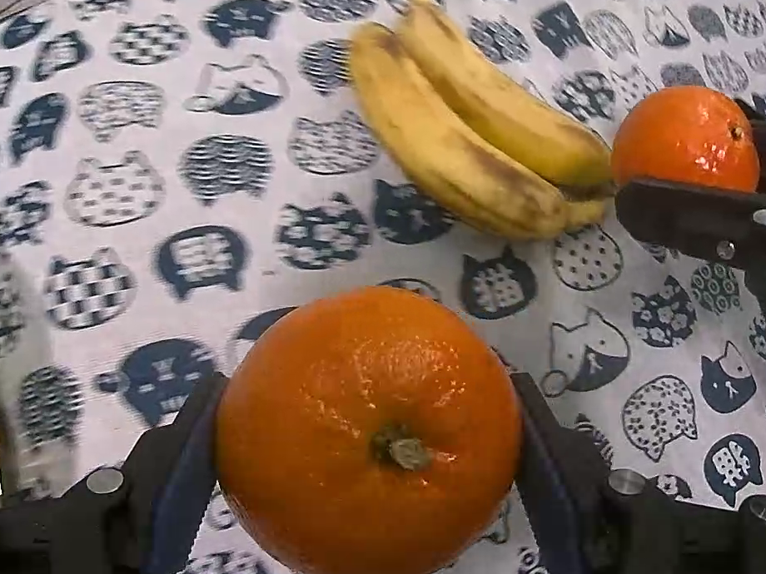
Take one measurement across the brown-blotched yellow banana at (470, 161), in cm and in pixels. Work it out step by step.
Real size ≈ 12.5 cm
Opposite edges: (349, 64), (559, 233)
Apparent size = √((559 - 349)² + (233 - 64)²) = 270 px
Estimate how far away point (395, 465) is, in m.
0.08
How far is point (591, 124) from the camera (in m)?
0.26
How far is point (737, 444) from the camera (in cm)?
18.5
